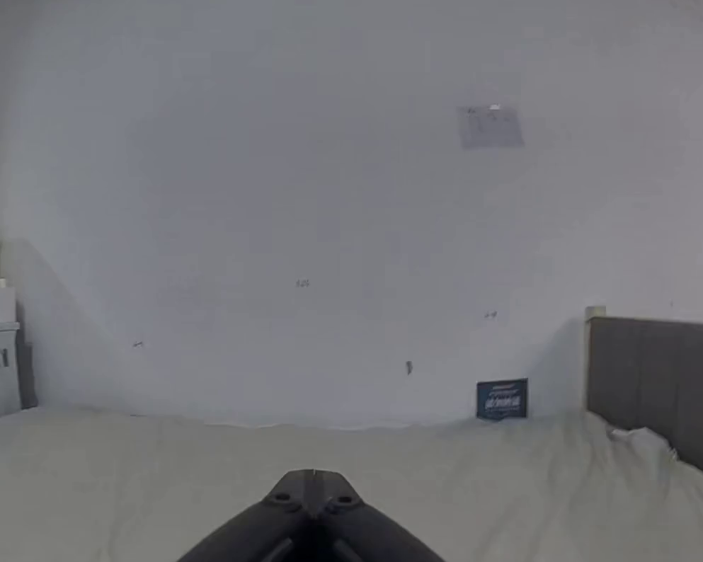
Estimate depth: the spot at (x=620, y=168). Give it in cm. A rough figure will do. Roughly 124 centimetres.
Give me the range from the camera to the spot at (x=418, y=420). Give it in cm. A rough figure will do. Roughly 124 centimetres.
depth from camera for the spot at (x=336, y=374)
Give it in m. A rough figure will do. Roughly 1.27 metres.
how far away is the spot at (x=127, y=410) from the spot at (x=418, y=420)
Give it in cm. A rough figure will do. Roughly 107 centimetres.
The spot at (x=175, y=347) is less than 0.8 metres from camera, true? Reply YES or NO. NO.
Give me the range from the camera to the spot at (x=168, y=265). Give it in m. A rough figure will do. Roughly 1.35 metres.
